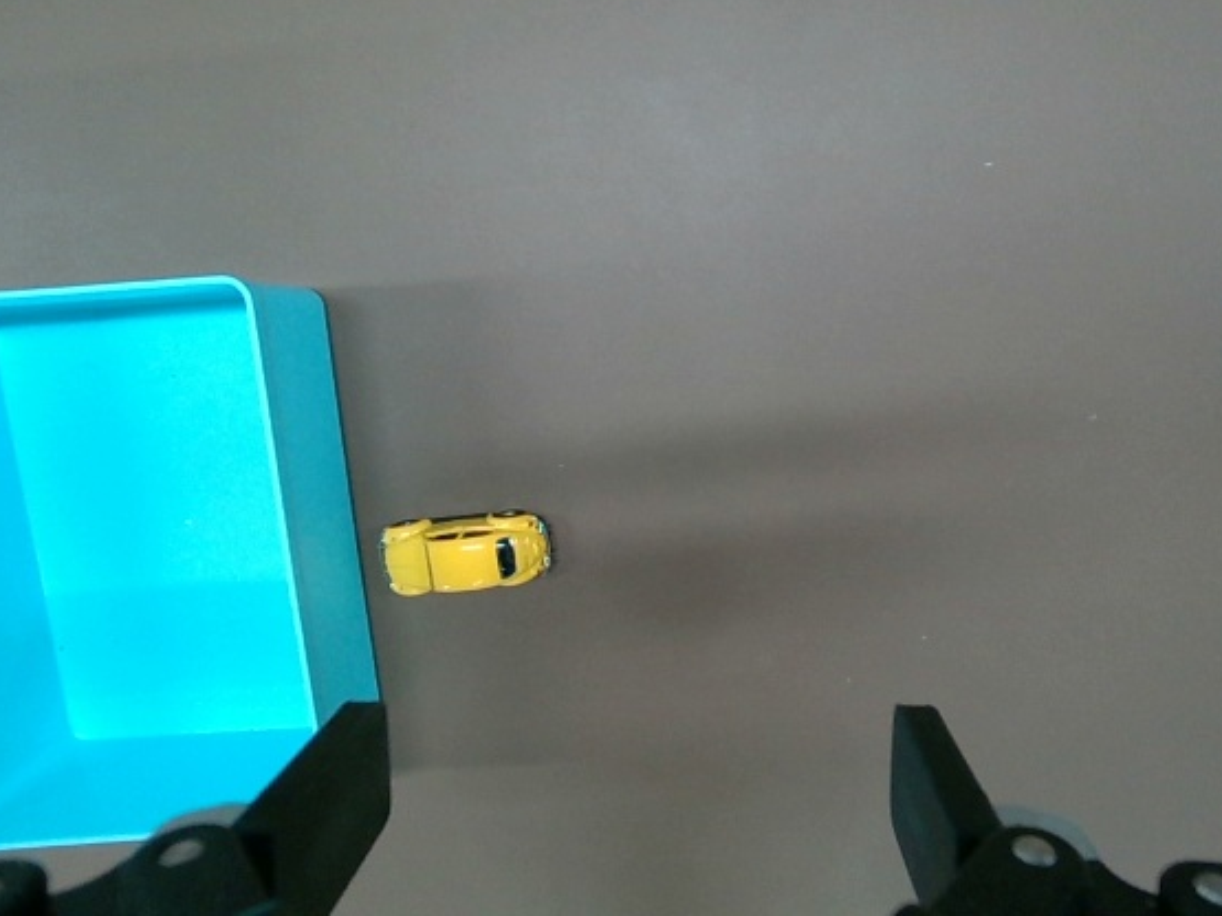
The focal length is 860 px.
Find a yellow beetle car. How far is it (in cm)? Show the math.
Position in the image: (443, 553)
Edges: (383, 560), (552, 545)
Apparent size = √((552 - 383)² + (560 - 545)²) = 170 px
Actual size ≈ 10.8 cm
Depth = focal length × actual size / apparent size = 860 × 10.8 / 170 = 54.6 cm
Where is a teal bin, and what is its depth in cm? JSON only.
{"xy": [179, 617], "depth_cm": 58.2}
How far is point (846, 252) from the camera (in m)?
0.531
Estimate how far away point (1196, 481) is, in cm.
54.8
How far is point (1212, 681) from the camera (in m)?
0.570
